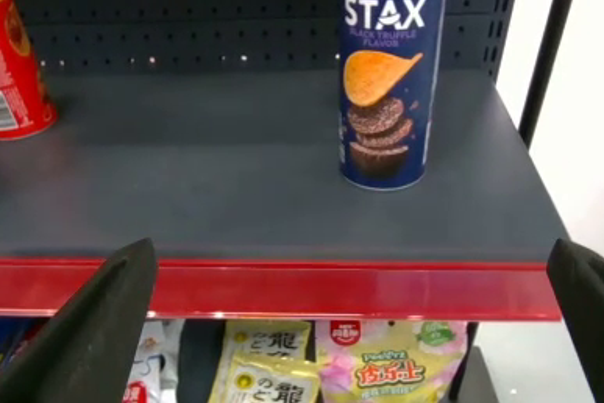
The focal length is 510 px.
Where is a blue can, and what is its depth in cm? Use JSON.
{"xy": [394, 24], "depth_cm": 30.1}
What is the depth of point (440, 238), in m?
0.344
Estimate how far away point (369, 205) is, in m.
0.372
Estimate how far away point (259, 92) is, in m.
0.515
